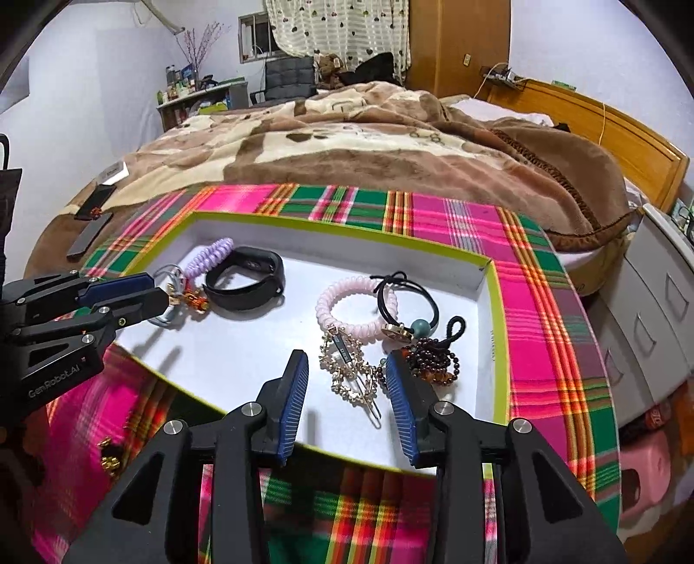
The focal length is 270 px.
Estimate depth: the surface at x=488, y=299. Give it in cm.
17.0 centimeters
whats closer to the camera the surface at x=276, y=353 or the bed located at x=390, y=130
The surface at x=276, y=353
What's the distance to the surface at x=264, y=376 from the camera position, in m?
0.150 meters
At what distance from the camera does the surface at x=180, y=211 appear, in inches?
11.9 inches
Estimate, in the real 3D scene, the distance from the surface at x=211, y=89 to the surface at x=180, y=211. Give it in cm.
216.5 centimeters
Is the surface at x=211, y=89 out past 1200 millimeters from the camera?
Yes
